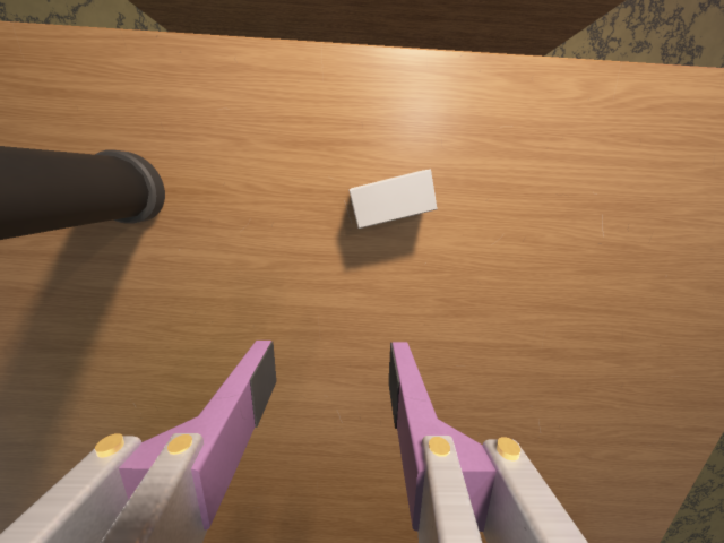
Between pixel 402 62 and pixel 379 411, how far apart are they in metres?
0.510

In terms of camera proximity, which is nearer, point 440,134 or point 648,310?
point 440,134

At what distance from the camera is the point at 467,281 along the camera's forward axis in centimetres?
41.5

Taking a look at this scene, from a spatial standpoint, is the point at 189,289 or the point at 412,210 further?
the point at 189,289

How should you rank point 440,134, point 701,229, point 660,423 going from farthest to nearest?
point 660,423 → point 701,229 → point 440,134

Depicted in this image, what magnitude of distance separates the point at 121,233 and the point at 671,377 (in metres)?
0.874

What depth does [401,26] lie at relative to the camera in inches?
37.11

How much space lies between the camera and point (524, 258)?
404 millimetres

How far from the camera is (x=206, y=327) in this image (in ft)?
1.444

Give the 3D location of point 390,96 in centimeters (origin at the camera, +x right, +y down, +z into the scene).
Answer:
(3.5, -21.1, 34.3)

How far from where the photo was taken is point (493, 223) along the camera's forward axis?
0.389 m

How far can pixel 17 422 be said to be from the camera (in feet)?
1.638

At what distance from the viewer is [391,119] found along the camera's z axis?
351mm

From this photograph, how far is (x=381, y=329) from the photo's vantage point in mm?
440

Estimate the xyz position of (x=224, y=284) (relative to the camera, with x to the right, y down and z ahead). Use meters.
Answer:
(-0.202, 0.019, 0.418)

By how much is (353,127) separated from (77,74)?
33.2cm

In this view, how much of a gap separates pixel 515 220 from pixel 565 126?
0.404ft
